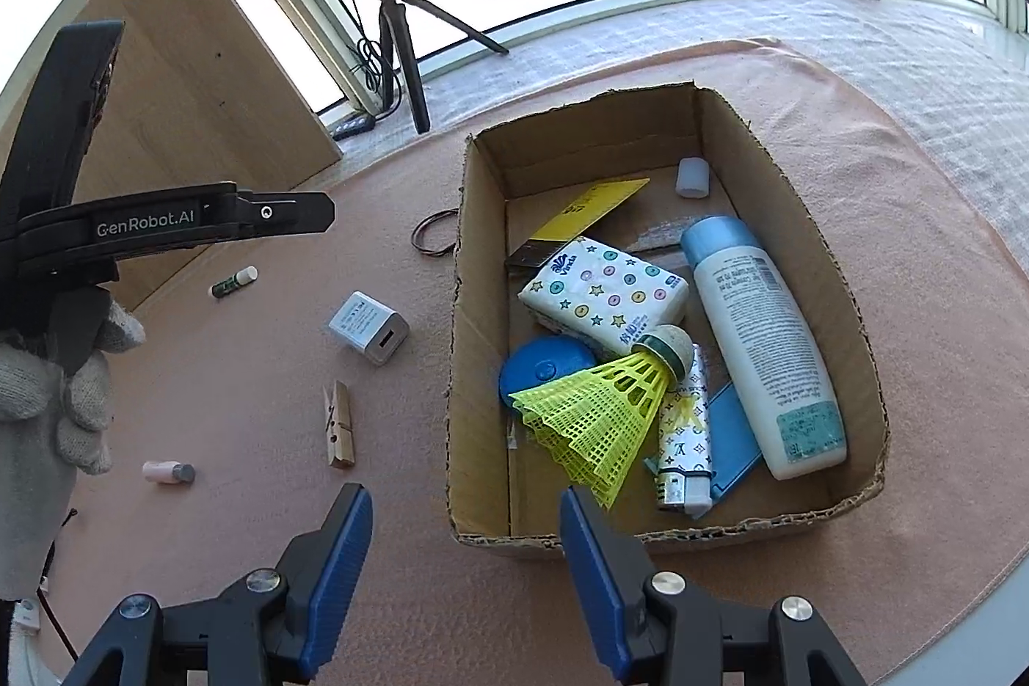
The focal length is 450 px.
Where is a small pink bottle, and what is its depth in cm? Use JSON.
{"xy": [166, 472], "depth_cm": 33.2}
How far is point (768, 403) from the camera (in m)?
0.152
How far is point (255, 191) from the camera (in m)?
0.508
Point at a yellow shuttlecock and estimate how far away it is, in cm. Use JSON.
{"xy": [598, 416], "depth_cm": 16.1}
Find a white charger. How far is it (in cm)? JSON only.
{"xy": [368, 328], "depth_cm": 28.9}
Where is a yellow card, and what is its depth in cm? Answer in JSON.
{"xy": [598, 203], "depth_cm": 25.9}
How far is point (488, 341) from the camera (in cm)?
23.2
